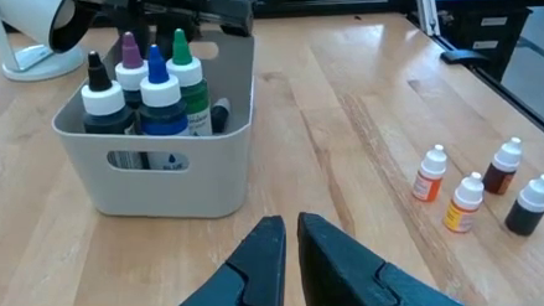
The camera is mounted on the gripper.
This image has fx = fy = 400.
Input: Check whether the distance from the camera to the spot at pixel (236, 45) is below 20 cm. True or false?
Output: false
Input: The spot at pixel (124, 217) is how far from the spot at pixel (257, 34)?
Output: roughly 42.0 cm
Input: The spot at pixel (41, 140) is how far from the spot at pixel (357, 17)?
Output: roughly 54.3 cm
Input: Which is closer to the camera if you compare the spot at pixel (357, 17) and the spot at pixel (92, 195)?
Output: the spot at pixel (92, 195)
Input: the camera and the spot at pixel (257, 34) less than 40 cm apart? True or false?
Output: false
